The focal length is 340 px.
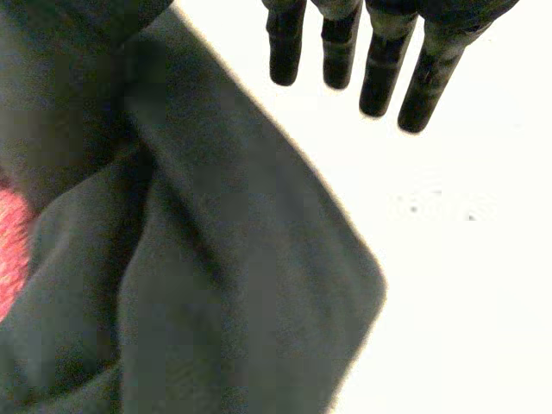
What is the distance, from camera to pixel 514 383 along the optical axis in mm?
420

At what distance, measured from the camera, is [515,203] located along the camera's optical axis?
446 mm

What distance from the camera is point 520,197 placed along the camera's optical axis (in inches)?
17.53

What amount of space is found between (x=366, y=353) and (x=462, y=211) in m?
0.233

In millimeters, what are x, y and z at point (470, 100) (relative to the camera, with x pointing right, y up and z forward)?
(279, 147, 476)

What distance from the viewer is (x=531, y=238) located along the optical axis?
436 millimetres

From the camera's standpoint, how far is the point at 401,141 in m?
0.491

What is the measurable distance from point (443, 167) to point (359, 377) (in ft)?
1.025

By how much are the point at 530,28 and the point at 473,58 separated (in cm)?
8.2

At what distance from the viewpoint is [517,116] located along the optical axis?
459mm

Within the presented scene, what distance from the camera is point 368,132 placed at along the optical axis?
19.83 inches

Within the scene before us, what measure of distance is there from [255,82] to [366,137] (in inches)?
7.96

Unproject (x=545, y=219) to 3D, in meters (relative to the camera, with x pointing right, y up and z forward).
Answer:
(0.353, -0.020, 0.435)

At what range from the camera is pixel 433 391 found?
0.439m

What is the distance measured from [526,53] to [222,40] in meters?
0.460

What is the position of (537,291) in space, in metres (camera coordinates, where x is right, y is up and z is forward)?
(0.336, -0.111, 0.427)

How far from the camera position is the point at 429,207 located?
47.0 centimetres

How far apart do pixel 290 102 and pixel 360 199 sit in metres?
0.190
